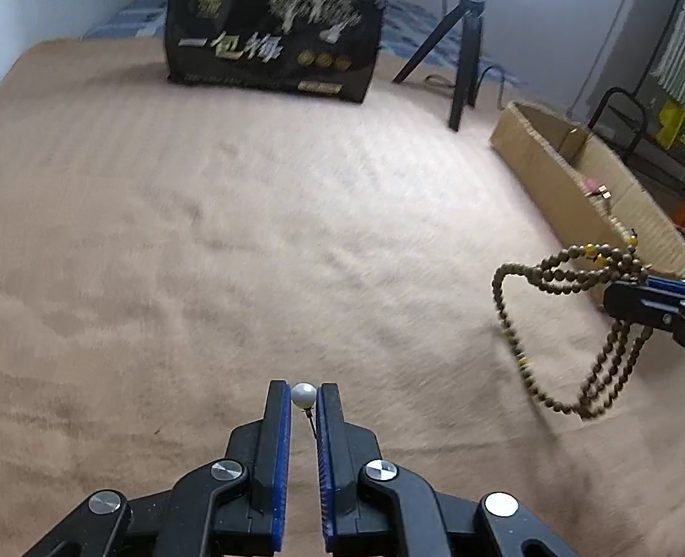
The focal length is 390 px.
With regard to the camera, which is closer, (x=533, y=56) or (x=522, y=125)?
(x=522, y=125)

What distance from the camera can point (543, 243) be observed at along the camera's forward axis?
332 millimetres

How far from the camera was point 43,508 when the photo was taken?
11.6 centimetres

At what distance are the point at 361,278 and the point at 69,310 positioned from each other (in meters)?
0.18

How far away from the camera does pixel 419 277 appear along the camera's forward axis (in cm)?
26.1

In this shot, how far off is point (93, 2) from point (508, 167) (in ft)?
2.77

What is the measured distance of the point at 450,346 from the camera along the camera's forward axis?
0.758 feet

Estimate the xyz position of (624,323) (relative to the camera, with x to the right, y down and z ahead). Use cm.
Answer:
(15.5, 2.2, 17.2)

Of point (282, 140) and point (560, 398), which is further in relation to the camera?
point (282, 140)

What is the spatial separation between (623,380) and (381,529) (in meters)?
0.20

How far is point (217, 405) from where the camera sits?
17.5 cm

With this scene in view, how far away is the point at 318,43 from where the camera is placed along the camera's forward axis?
37.3 cm

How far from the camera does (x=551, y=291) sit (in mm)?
210

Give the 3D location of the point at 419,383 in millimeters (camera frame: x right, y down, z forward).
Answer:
(44, 58, 211)

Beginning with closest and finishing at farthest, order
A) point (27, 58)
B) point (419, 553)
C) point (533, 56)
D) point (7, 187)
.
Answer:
1. point (419, 553)
2. point (7, 187)
3. point (27, 58)
4. point (533, 56)

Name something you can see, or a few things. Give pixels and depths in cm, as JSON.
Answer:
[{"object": "small white pearl bead", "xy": [302, 394], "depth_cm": 12.0}, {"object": "bed", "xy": [108, 275], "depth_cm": 20.2}]

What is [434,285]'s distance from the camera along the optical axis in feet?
0.85

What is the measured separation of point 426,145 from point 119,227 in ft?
1.01
